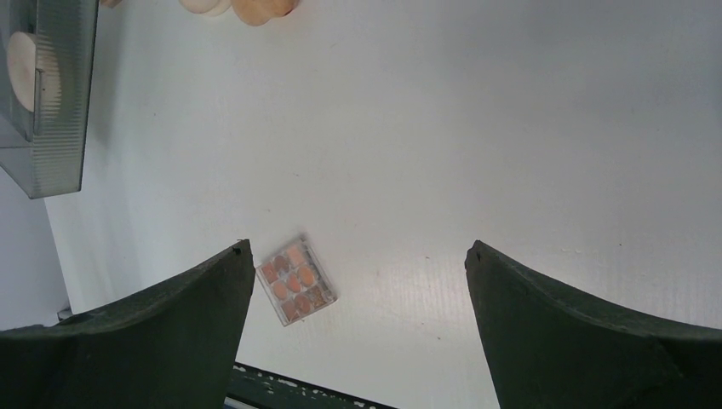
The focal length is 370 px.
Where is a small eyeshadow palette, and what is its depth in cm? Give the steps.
Location: (295, 281)
Opposite edges: (278, 251), (311, 313)
Apparent span = sqrt((311 - 278)^2 + (313 - 251)^2) = 70 px
Physical span ≈ 6.6 cm
Depth = focal length * physical span / apparent span = 370 * 6.6 / 70 = 34.9 cm
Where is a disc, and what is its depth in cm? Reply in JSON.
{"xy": [21, 60], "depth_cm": 41.9}
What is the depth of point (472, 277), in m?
0.139
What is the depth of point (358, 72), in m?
0.277
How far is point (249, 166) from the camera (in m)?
0.358
